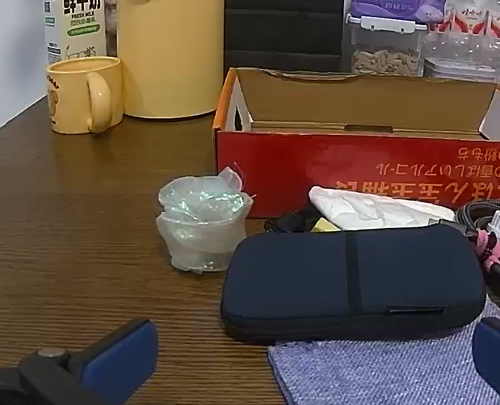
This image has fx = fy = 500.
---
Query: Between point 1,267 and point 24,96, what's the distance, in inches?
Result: About 25.8 inches apart.
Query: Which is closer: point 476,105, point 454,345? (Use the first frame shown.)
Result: The closer one is point 454,345.
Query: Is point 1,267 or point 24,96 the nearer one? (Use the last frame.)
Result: Point 1,267 is in front.
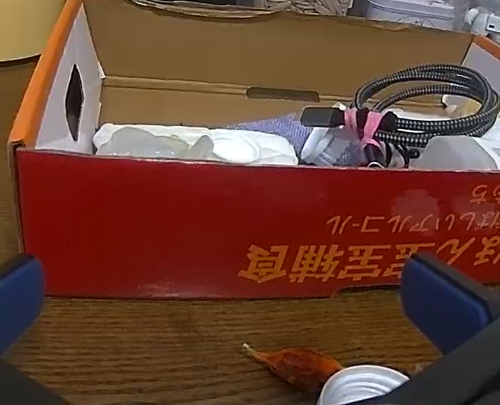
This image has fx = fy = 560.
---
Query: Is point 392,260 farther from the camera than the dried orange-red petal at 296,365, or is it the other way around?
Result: Point 392,260, I'd say.
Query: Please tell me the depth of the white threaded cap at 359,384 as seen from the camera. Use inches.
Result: Roughly 7.4 inches.
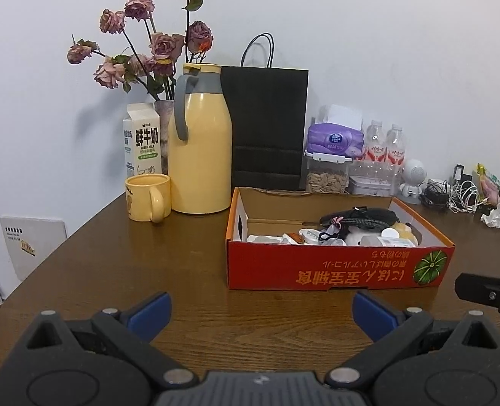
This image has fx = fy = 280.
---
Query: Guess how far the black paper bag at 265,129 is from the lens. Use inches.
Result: Depth: 26.8 inches.
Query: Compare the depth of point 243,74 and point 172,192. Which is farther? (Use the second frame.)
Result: I think point 243,74.
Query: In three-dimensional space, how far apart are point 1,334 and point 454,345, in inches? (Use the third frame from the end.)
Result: approx 10.2 inches
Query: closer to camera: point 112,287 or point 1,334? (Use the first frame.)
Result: Pretty sure it's point 1,334.
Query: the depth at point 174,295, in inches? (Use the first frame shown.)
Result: Close to 11.8 inches.
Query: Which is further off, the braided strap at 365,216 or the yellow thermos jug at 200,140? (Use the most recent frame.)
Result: It would be the yellow thermos jug.
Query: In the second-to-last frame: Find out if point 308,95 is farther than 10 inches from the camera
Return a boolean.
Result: True
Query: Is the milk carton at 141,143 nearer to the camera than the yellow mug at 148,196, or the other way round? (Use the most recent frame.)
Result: The yellow mug is the nearer one.
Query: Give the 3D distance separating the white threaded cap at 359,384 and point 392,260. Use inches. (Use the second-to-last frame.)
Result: 2.7 inches or so.
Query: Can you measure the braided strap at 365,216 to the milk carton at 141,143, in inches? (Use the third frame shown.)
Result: About 19.9 inches, straight-line.
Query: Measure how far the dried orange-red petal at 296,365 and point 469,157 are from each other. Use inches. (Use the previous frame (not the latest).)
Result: My estimate is 4.7 inches.
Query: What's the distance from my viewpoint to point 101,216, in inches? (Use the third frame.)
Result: It's 22.2 inches away.
